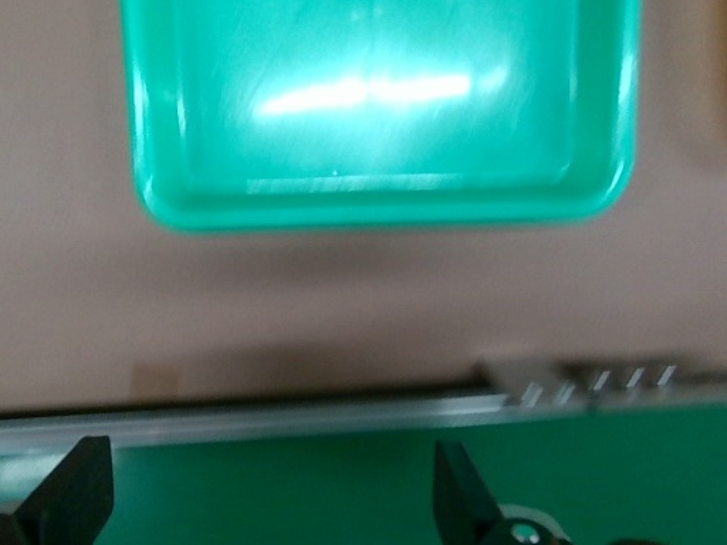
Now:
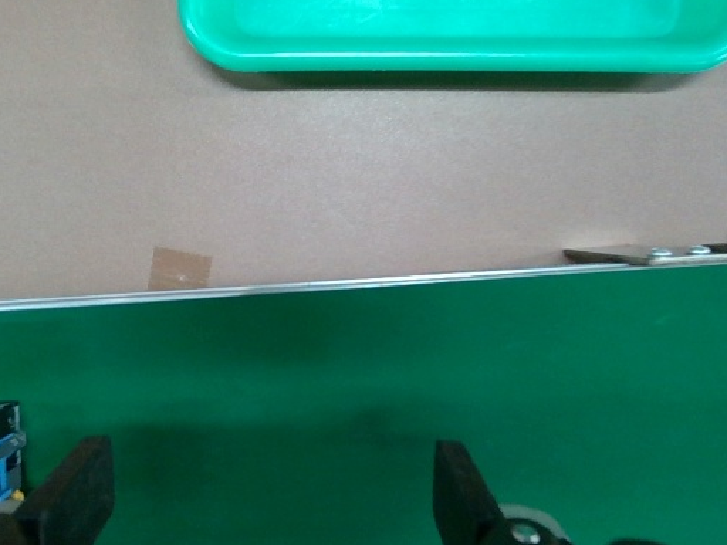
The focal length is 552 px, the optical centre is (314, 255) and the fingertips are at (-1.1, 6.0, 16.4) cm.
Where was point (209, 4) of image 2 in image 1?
[160, 173]
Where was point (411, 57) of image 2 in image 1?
[333, 217]
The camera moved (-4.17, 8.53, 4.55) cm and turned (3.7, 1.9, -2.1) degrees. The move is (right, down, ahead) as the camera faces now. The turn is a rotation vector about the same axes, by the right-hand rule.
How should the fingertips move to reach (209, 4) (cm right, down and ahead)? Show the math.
In image 1: (160, 173)
Lens distortion: small
Without the rotation = (160, 173) rotated by (-3.7, -1.9, 2.1) degrees = (144, 203)
Parallax in y = 203 - 4 = 199 px
Pixels from centre = 203 - 255 = -52 px
Depth = (focal length * move down - pixels from centre * move ahead) / parallax = (552 * 8.53 - (-52) * 4.55) / 199 = (4708.56 - (-236.6)) / 199 = 4945.16 / 199 = 24.9 cm
Right of the camera = (x - centre x) * depth / focal length = (209 - 314) * 24.9 / 552 = -4.7 cm
Down from the camera = (y - centre y) * depth / focal length = (4 - 255) * 24.9 / 552 = -11.3 cm
Offset = (right, down, depth) - fingertips = (-4.7, -11.3, 24.9) - (-1.1, 6.0, 16.4) = (-3.6, -17.3, 8.5) cm
Would closing now pinch that exact spot? no
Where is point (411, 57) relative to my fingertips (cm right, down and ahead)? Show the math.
In image 1: (333, 217)
Lens distortion: small
Without the rotation = (333, 217) rotated by (-3.7, -1.9, 2.1) degrees = (315, 253)
Parallax in y = 253 - 57 = 196 px
Pixels from centre = 253 - 255 = -2 px
Depth = (focal length * move down - pixels from centre * move ahead) / parallax = (552 * 8.53 - (-2) * 4.55) / 196 = (4708.56 - (-9.1)) / 196 = 4717.66 / 196 = 24.1 cm
Right of the camera = (x - centre x) * depth / focal length = (411 - 314) * 24.1 / 552 = 4.2 cm
Down from the camera = (y - centre y) * depth / focal length = (57 - 255) * 24.1 / 552 = -8.6 cm
Offset = (right, down, depth) - fingertips = (4.2, -8.6, 24.1) - (-1.1, 6.0, 16.4) = (5.3, -14.6, 7.7) cm
Would closing now pinch that exact spot? no
